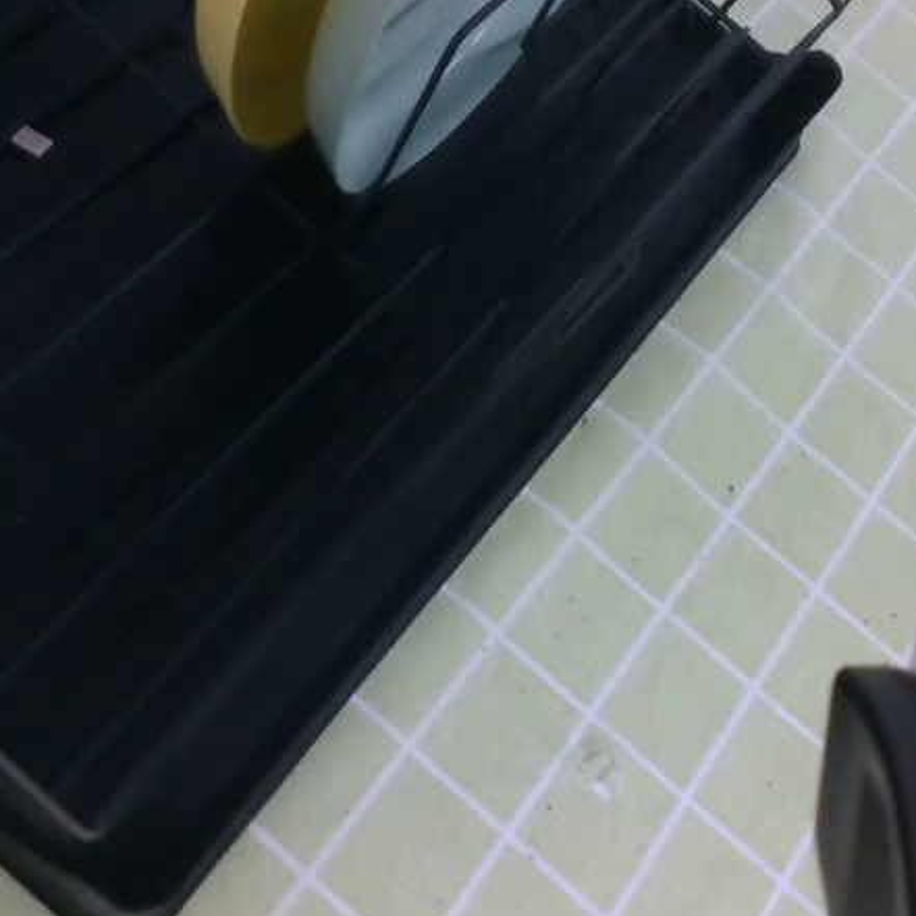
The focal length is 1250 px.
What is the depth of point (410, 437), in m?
0.402
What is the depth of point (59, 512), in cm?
36.0
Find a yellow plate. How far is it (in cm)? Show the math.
Position in the image: (264, 34)
Endpoints: (195, 11), (312, 40)
Span in pixels = √((312 - 195)² + (40 - 11)²) = 121 px
Physical span ≈ 3.3 cm
Distance = focal length · physical span / span in pixels = 1250 · 3.3 / 121 = 34.1 cm
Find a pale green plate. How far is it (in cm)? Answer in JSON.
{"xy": [410, 55], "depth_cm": 36.0}
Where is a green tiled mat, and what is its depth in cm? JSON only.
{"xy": [717, 514], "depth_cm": 45.2}
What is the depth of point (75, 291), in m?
0.390
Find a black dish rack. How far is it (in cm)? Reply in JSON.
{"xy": [200, 449], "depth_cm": 38.0}
